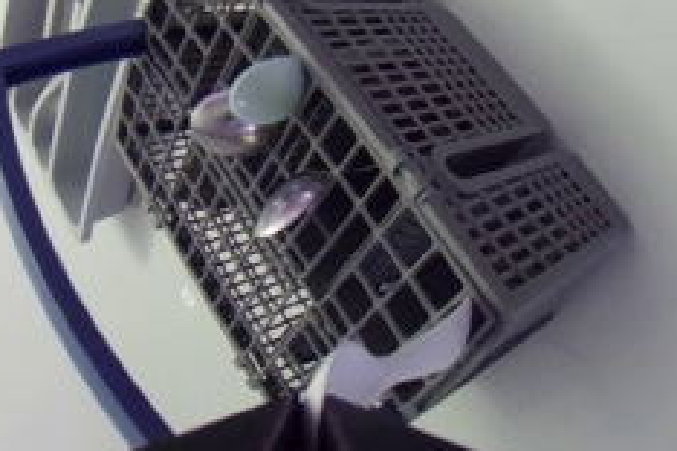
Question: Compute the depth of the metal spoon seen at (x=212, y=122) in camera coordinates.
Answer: 24.4 cm or so.

